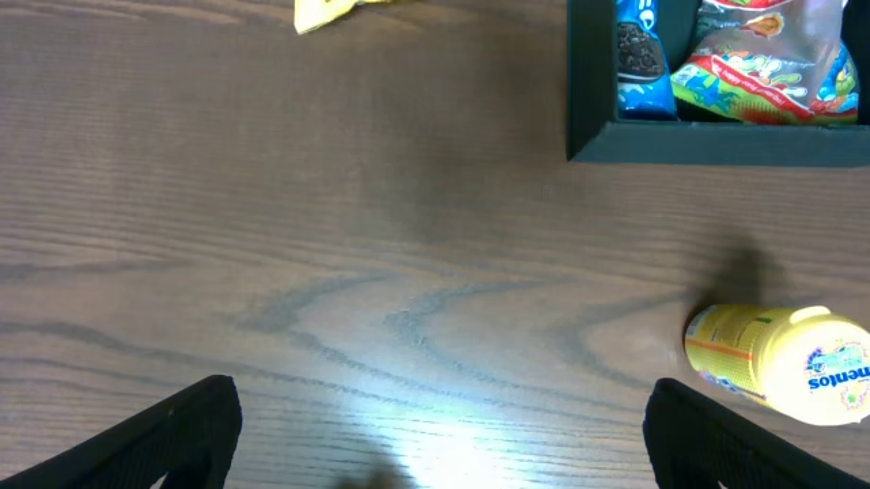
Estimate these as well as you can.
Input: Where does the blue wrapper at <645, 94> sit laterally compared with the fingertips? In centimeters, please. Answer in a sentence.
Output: Measured left/right from the fingertips, the blue wrapper at <645, 94> sits 12.2 centimeters to the right.
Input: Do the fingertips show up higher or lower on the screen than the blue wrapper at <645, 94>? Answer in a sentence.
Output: The fingertips are lower in the image.
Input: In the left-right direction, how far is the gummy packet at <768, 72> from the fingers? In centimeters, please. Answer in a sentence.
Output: The horizontal offset in the image from the tool tip to the gummy packet at <768, 72> is 20.4 centimeters to the right.
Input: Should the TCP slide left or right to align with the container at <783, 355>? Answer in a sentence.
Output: To grasp the container at <783, 355>, the jaws have to slide right.
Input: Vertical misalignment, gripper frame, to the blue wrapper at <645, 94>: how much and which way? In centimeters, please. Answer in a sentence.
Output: The up/down move of the end effector in its own frame that lines it up with the blue wrapper at <645, 94> is 3.8 centimeters up.
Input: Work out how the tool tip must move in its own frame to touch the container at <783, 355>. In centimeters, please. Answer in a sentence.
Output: The fingertips will meet the container at <783, 355> after a gripper-frame move of 16.9 centimeters to the right, 7.0 centimeters down and 9.8 centimeters forward.
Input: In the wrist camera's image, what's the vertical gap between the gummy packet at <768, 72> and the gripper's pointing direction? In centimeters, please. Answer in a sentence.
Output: The up/down offset of the gummy packet at <768, 72> from the tool axis, in the gripper frame, is 4.9 centimeters up.
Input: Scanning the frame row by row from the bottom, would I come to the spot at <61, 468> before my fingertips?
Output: Yes.
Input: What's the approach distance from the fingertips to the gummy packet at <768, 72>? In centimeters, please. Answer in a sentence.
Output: The forward distance from the fingertips along the gripper's axis to the gummy packet at <768, 72> is 21.9 centimeters.
